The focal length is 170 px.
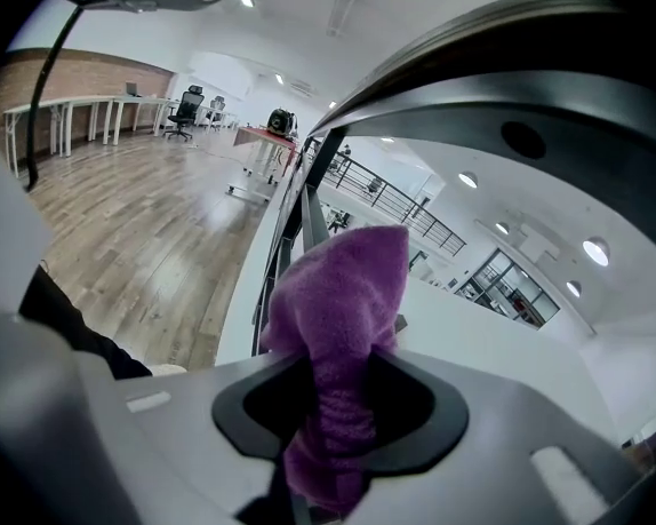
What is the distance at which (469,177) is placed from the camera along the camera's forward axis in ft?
9.128

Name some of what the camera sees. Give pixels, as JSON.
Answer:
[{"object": "cloth", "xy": [348, 289]}]

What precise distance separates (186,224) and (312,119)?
7612 millimetres

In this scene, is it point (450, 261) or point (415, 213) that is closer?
point (415, 213)

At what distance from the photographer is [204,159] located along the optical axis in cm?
232.2

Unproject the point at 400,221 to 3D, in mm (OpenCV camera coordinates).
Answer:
(2309, -1320, 5151)

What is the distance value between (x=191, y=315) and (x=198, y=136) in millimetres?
5127

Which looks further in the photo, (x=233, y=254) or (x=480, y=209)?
(x=480, y=209)

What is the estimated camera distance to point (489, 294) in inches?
190.94

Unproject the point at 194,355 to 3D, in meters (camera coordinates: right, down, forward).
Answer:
(-0.591, 0.406, 0.609)

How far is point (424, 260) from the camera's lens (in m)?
7.487

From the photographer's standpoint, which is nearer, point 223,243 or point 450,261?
point 223,243

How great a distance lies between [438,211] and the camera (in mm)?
5026

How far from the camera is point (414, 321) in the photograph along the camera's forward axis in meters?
1.538

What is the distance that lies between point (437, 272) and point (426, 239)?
2.152 meters

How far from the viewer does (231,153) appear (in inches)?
124.39

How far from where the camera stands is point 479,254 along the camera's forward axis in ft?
17.439

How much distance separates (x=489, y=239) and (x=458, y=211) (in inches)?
72.57
